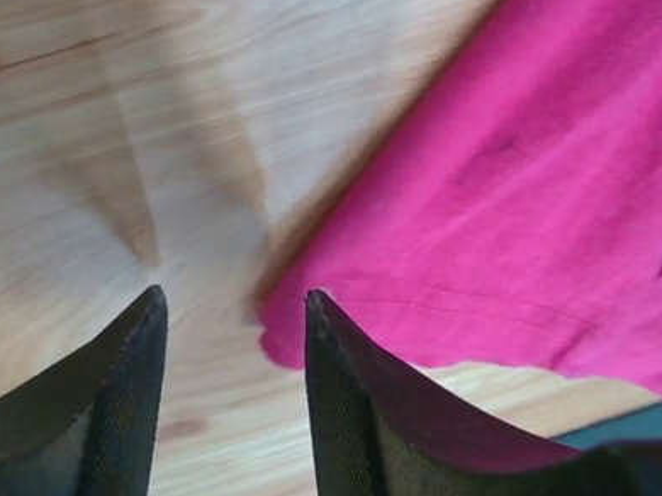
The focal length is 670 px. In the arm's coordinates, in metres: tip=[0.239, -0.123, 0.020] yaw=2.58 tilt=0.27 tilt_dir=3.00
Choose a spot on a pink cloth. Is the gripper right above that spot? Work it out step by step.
Pink cloth: at (561, 213)
Spot straight below the gripper: (221, 268)
Error right in the picture ≈ 0.086 m
Error up in the picture ≈ 0.004 m
Picture right, in the arm's axes = (cos(yaw), sin(yaw)) = (cos(2.58), sin(2.58)) = (-0.846, 0.533)
Picture up, in the arm's axes = (-sin(yaw), cos(yaw)) = (-0.533, -0.846)
Move = error right × picture right + error up × picture up = 0.086 × (-0.846, 0.533) + 0.004 × (-0.533, -0.846) = (-0.075, 0.042) m
Target = tip + move = (0.239, -0.123) + (-0.075, 0.042) = (0.164, -0.081) m
Distance to move = √((-0.075)² + 0.042²) = 0.086 m
Lined up (within 0.02 m)? 0.086 ≥ 0.02, so no
